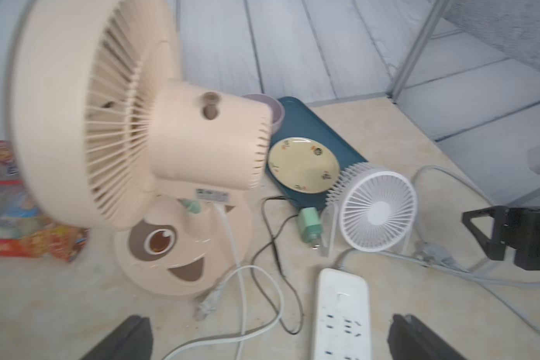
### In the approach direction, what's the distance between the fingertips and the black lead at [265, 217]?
29.9 cm.

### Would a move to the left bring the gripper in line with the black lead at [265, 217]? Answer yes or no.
No.

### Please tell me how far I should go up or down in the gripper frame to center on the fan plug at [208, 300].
22.9 cm down.

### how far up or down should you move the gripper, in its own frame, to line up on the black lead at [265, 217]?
19.2 cm down.

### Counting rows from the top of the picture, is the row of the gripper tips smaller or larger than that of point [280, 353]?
Smaller.

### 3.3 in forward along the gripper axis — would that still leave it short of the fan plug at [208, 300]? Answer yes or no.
Yes.

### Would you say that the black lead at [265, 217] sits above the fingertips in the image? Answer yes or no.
Yes.

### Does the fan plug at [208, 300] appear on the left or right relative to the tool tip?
Left.

